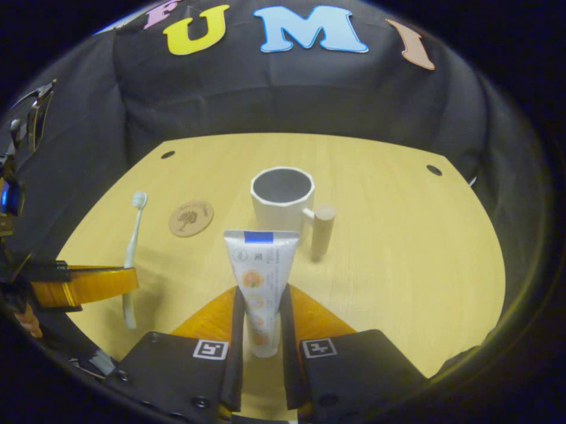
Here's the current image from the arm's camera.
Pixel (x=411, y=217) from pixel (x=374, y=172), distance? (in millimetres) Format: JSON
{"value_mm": 159}
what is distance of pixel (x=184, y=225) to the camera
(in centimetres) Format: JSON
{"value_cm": 29.2}
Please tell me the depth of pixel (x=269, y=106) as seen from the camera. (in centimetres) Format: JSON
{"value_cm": 55.9}
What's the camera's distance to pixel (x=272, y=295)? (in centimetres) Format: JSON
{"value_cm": 11.9}
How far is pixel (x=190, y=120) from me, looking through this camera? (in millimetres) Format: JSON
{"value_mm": 644}
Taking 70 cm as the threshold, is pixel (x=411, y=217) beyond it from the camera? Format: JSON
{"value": false}
